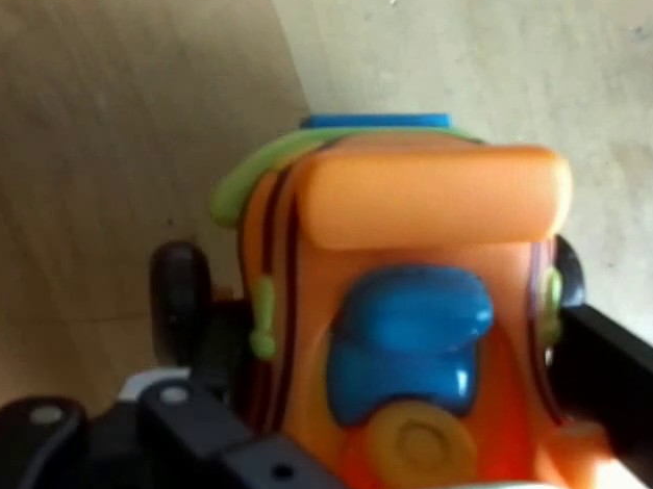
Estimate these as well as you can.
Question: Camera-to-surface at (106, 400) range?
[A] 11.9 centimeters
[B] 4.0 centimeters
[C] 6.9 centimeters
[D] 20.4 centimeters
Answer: D

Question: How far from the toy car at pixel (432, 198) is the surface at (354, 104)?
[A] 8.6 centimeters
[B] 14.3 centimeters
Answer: A

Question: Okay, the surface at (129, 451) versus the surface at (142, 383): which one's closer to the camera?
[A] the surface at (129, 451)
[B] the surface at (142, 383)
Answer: A

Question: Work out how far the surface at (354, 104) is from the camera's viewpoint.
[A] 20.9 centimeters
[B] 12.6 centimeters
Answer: A

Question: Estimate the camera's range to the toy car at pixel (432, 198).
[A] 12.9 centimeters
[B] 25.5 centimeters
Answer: A

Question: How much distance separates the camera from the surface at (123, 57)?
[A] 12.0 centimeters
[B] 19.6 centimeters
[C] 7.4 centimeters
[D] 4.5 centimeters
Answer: B

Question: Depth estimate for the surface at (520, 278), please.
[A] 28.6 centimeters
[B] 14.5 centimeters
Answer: B

